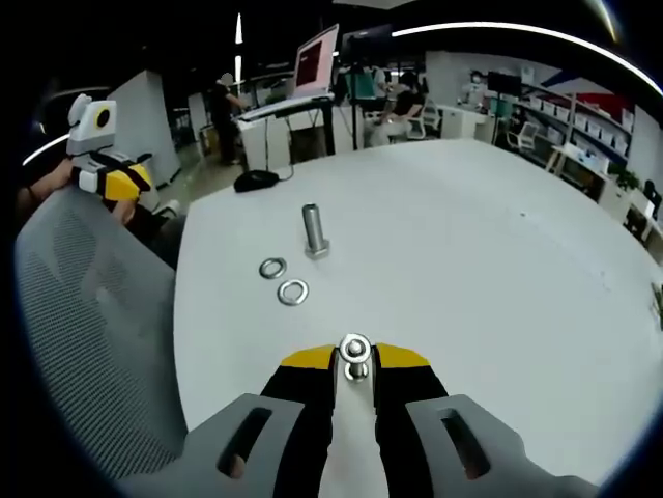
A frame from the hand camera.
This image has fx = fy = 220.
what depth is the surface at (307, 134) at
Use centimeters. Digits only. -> 207.0
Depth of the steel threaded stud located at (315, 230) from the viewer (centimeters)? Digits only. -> 25.2
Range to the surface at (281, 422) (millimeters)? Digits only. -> 45
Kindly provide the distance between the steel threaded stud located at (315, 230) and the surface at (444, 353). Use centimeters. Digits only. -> 18.9
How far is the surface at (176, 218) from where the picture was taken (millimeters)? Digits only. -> 698
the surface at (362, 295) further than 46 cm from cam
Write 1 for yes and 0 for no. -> 0
